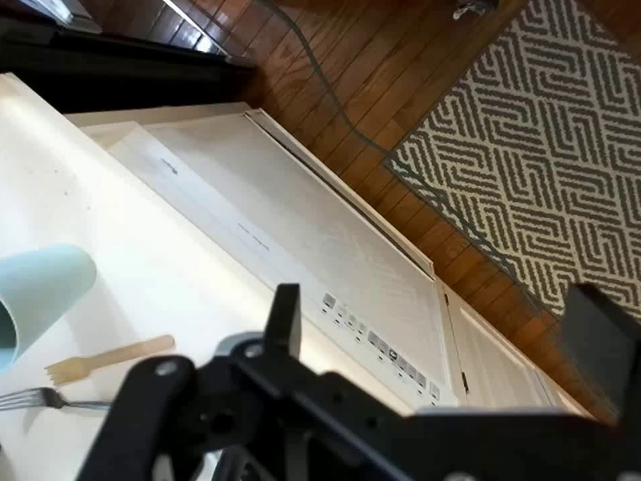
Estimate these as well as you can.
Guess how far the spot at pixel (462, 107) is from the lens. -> 50.3 inches
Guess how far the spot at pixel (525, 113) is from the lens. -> 49.4 inches
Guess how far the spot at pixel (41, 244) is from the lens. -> 20.0 inches
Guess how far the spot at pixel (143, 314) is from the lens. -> 20.1 inches
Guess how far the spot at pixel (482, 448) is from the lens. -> 3.3 inches
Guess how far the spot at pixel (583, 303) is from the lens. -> 5.7 inches
